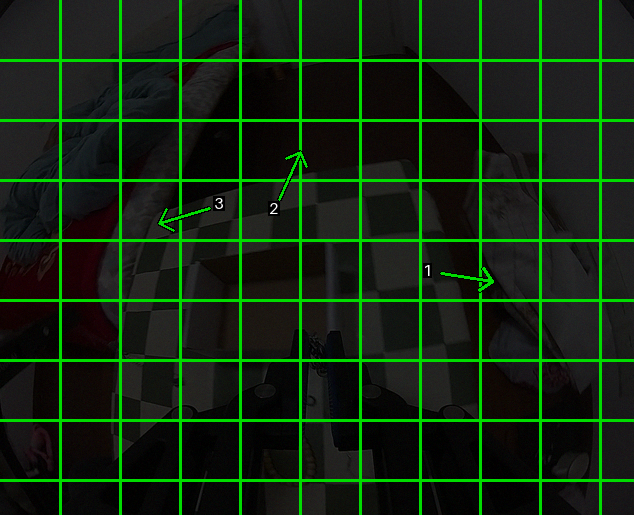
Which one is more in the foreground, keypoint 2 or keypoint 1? keypoint 1
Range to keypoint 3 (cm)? 52.2
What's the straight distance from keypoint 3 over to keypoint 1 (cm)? 83.8
